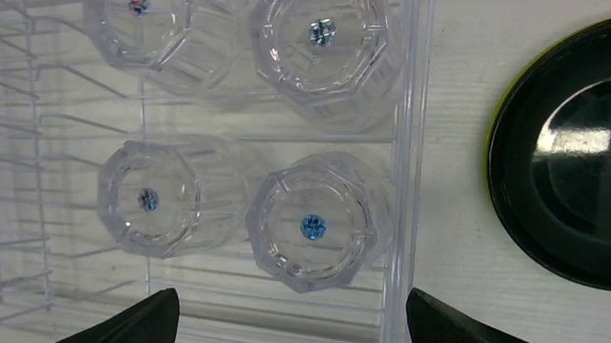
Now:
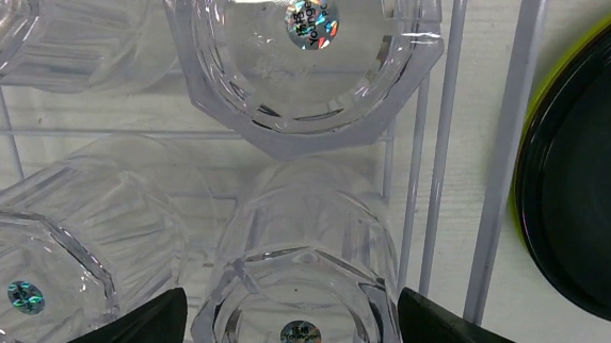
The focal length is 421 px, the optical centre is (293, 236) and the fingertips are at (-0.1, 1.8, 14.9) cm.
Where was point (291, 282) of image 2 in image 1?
[309, 188]
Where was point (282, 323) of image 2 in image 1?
[302, 215]
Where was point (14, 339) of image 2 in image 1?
[134, 229]
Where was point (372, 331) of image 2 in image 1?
[360, 221]
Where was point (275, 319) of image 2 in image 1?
[298, 213]
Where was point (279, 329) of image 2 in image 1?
[300, 220]
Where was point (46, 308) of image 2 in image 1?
[158, 207]
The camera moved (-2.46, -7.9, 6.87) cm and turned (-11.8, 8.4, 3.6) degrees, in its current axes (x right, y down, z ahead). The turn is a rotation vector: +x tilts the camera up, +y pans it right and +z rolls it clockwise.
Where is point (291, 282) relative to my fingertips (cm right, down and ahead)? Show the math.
Match in image 1: (309, 188)
Lens distortion: small
Without the rotation = (309, 188) rotated by (11.8, -8.4, -3.6) degrees = (240, 97)
Shift in y = 97 - 282 = -185 px
Pixels from centre = 97 - 236 = -139 px
Depth = (focal length × move down - pixels from centre × move ahead) / shift = (421 × (-7.9) - (-139) × 6.87) / (-185) = (-3325.9 - (-954.93)) / (-185) = -2370.97 / (-185) = 12.8 cm
Right of the camera = (x - centre x) × depth / focal length = (291 - 293) × 12.8 / 421 = -0.1 cm
Down from the camera = (y - centre y) × depth / focal length = (282 - 236) × 12.8 / 421 = 1.4 cm
Offset = (right, down, depth) - fingertips = (-0.1, 1.4, 12.8) - (-0.1, 1.8, 14.9) = (0.0, -0.4, -2.1) cm
Between the fingers? no
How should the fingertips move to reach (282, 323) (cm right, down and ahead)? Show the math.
Match in image 1: (302, 215)
Lens distortion: small
Without the rotation = (302, 215) rotated by (11.8, -8.4, -3.6) degrees = (235, 127)
Shift in y = 127 - 323 = -196 px
Pixels from centre = 127 - 236 = -109 px
Depth = (focal length × move down - pixels from centre × move ahead) / shift = (421 × (-7.9) - (-109) × 6.87) / (-196) = (-3325.9 - (-748.83)) / (-196) = -2577.07 / (-196) = 13.1 cm
Right of the camera = (x - centre x) × depth / focal length = (282 - 293) × 13.1 / 421 = -0.3 cm
Down from the camera = (y - centre y) × depth / focal length = (323 - 236) × 13.1 / 421 = 2.7 cm
Offset = (right, down, depth) - fingertips = (-0.3, 2.7, 13.1) - (-0.1, 1.8, 14.9) = (-0.2, 0.9, -1.8) cm
Between the fingers? yes
